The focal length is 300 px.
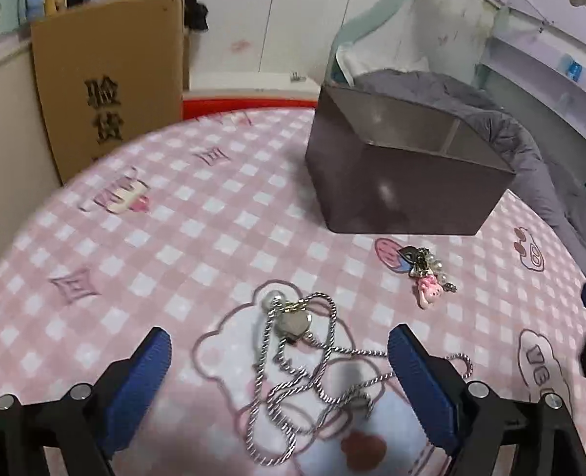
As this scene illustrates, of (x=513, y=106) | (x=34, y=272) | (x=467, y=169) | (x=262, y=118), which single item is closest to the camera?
(x=34, y=272)

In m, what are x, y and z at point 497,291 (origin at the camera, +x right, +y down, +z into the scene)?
(0.154, 0.039, 0.186)

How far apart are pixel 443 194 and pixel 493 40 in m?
2.236

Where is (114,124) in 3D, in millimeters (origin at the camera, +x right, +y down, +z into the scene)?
(-526, -346, 740)

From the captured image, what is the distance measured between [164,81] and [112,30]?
0.739 ft

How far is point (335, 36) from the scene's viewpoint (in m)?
1.345

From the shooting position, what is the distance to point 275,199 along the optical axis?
0.205m

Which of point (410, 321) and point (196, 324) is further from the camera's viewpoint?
point (410, 321)

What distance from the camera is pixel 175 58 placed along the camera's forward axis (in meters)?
0.673

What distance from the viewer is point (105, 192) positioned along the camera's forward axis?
7.09 inches

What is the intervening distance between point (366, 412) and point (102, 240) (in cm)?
17.0

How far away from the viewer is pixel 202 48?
1.223 meters

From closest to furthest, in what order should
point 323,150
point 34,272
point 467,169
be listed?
point 34,272
point 467,169
point 323,150

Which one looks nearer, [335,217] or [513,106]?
[335,217]

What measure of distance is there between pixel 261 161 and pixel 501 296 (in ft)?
0.706

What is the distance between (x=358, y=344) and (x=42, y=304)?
170mm

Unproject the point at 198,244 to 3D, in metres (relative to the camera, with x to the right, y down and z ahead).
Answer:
(-0.054, 0.003, 0.167)

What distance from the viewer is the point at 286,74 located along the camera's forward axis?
4.603 feet

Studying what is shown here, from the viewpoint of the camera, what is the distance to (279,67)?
4.649 ft

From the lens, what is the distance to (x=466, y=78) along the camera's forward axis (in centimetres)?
166.8

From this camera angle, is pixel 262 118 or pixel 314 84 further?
pixel 314 84

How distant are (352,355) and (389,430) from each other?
1.67 inches

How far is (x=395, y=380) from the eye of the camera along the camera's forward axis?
0.430ft
